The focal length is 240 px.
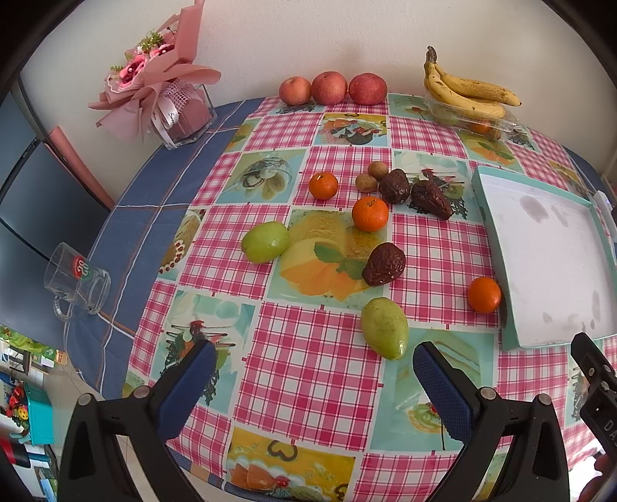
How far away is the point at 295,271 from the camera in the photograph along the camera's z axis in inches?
9.53

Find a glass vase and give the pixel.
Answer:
(170, 104)

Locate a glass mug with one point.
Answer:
[77, 284]

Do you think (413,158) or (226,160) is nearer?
(413,158)

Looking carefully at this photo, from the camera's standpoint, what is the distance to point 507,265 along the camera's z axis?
0.199 meters

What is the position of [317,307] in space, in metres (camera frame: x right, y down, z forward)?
(0.005, 0.034, 0.222)

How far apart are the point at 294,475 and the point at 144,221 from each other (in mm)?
428

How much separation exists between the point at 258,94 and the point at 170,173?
30.7cm

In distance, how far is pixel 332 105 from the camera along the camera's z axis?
398 millimetres

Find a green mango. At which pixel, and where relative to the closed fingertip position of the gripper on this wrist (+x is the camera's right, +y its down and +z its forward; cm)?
(385, 328), offset (5.5, 0.7, 3.9)

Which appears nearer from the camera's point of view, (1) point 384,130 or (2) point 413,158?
(2) point 413,158

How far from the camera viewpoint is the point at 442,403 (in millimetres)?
72

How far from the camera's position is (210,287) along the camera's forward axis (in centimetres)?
25.0

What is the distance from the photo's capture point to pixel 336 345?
20.3 cm

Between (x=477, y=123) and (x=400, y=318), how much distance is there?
14.55 inches

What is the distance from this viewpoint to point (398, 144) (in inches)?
11.90

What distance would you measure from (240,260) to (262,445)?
195mm

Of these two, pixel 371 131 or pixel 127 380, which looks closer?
pixel 127 380

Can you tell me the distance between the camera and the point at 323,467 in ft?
0.493

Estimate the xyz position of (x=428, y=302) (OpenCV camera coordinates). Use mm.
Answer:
(110, 29, 205)
